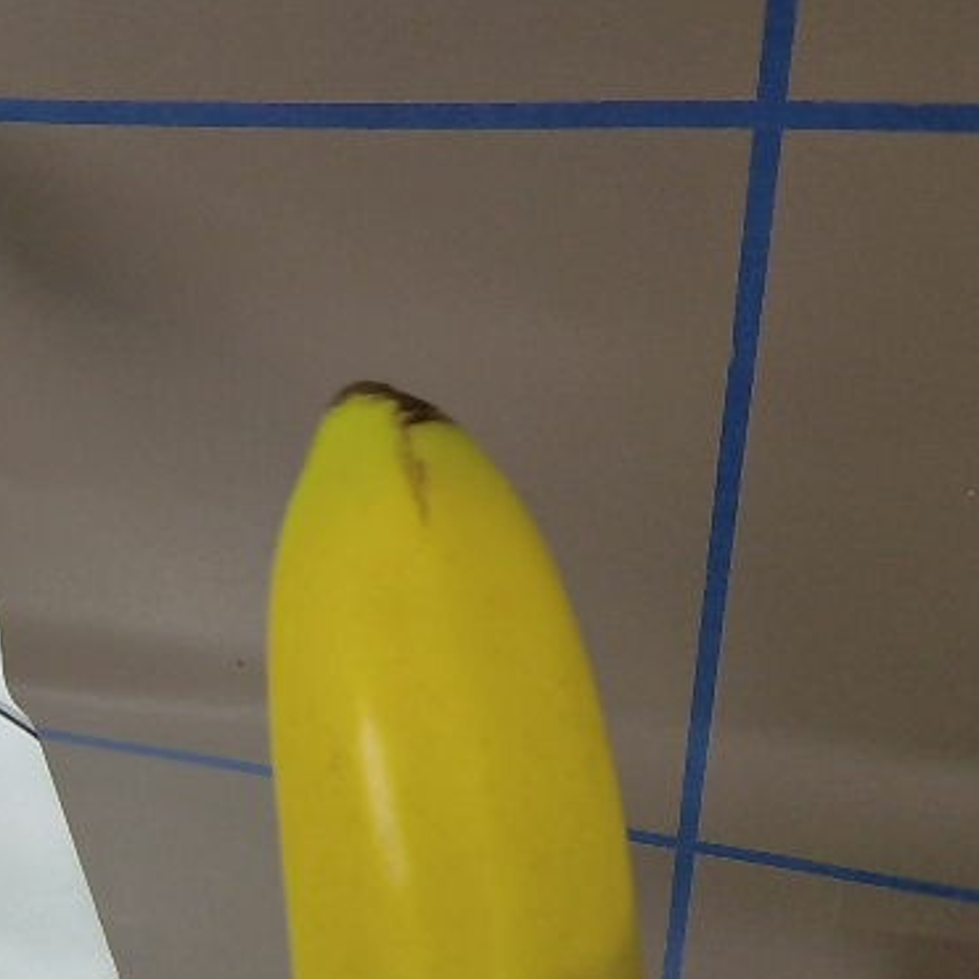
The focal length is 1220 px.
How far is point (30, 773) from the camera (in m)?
0.99
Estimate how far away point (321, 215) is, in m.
0.50
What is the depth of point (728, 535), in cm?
53.6
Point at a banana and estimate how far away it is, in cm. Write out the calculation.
Location: (453, 829)
Edges: (275, 781), (610, 752)
Apparent span = √((610 - 275)² + (781 - 752)²) = 336 px
Real span ≈ 4.1 cm
Distance from the camera = focal length · real span / apparent span = 1220 · 4.1 / 336 = 14.9 cm
